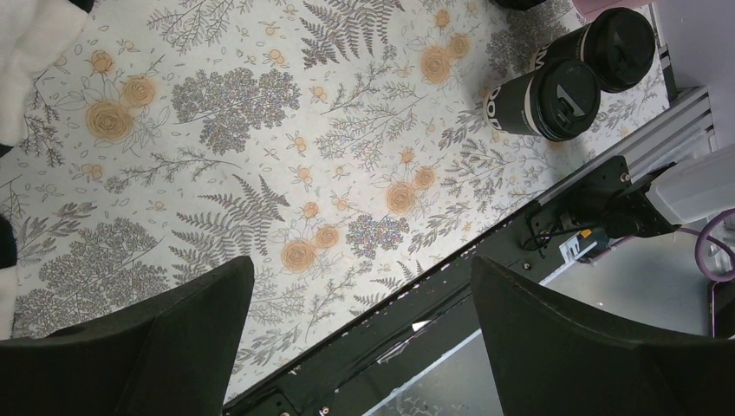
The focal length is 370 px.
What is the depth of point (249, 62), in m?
0.398
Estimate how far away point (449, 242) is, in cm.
51.5
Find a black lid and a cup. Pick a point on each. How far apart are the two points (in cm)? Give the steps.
Black lid: pixel (621, 38), depth ≈ 40.4 cm
Cup: pixel (544, 104), depth ≈ 38.6 cm
Difference in the image plane ≈ 12.1 cm
Depth difference = 40.4 - 38.6 = 1.8 cm
Total distance = √(difference in the image plane² + depth difference²) = √(12.1² + 1.8²) = 12.2 cm
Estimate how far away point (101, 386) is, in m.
0.063
